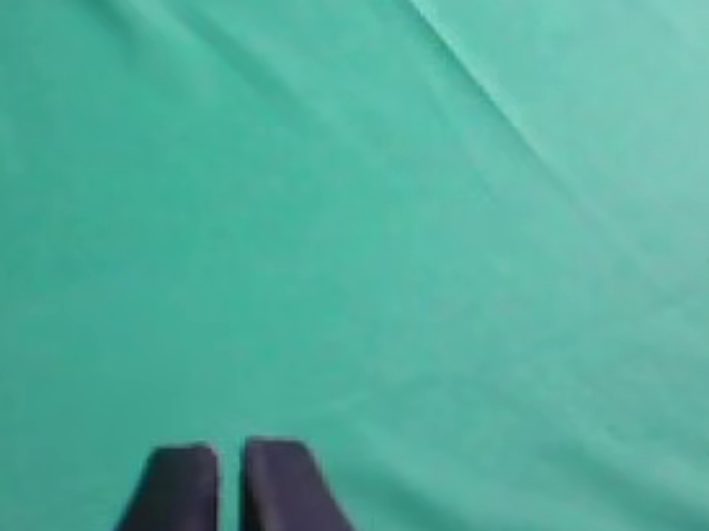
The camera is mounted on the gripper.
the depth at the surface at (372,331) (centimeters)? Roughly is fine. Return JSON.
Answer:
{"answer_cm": 50}
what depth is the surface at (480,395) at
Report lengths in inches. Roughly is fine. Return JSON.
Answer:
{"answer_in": 19}
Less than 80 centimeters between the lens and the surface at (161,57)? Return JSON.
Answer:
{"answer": true}
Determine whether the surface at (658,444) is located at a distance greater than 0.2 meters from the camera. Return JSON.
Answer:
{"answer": true}
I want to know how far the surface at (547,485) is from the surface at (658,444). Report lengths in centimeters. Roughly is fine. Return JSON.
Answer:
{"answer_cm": 4}
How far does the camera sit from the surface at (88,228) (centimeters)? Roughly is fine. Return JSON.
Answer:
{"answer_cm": 53}
